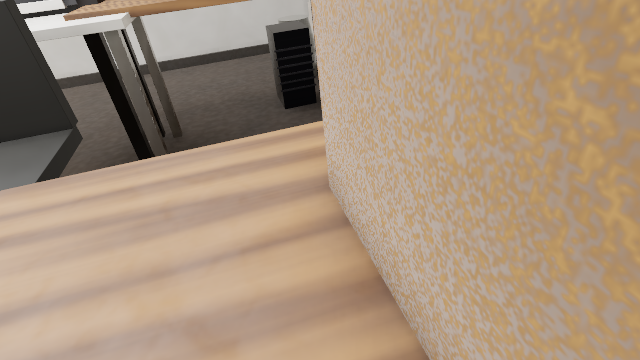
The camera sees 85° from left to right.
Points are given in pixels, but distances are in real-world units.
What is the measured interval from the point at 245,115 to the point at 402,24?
2290 mm

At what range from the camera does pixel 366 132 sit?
161mm

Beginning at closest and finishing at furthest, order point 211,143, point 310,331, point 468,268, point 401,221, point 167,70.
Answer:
point 468,268
point 401,221
point 310,331
point 211,143
point 167,70

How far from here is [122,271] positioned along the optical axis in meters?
0.218

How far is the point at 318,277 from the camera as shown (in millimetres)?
199

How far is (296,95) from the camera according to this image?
7.535 ft

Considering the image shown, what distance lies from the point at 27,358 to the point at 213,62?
3.672 metres

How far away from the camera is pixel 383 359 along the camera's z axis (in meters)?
0.157

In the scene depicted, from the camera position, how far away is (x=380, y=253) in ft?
0.606

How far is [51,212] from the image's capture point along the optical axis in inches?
10.97

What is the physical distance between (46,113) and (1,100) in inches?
4.29

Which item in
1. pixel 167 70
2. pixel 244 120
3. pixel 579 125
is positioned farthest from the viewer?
pixel 167 70

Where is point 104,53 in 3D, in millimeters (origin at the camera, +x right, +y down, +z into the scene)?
(-890, -522, 1442)

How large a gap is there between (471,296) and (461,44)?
0.073 metres

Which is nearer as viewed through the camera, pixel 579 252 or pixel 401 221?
pixel 579 252

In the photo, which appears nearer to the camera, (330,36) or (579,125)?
(579,125)

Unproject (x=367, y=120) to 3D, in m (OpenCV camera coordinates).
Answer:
(0.021, -0.027, 0.156)

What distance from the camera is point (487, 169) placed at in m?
0.086

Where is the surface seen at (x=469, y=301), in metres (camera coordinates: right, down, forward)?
(0.047, 0.038, 0.109)

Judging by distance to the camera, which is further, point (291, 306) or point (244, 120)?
point (244, 120)

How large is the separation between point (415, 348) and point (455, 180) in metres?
0.097

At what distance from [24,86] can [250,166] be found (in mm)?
1106

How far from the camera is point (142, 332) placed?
180 mm
